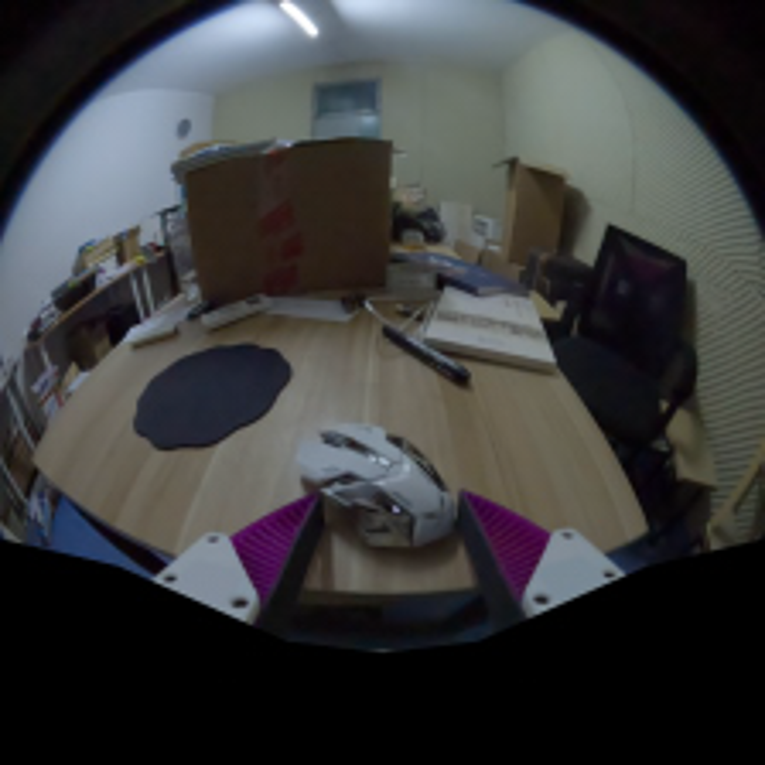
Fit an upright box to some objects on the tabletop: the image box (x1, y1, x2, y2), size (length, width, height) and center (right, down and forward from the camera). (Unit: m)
- white computer mouse: [297, 423, 454, 546], [0.118, 0.061, 0.044], [-0.007, 0.068, 0.194] m

